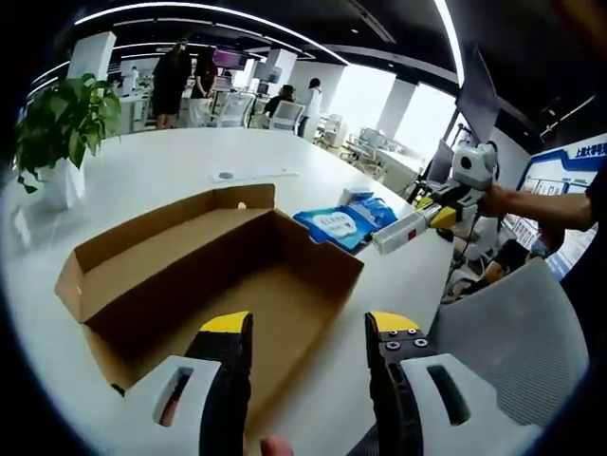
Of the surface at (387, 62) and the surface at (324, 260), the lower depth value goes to the surface at (324, 260).
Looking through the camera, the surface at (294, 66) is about 5.24 m away.
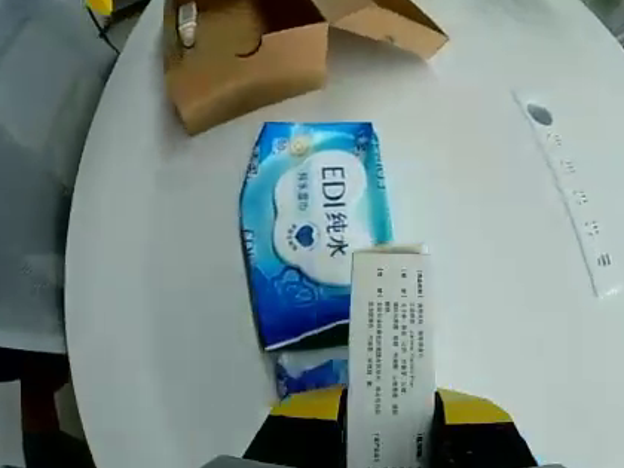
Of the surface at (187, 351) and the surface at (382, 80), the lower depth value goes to the surface at (187, 351).
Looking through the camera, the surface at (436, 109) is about 0.31 m away.
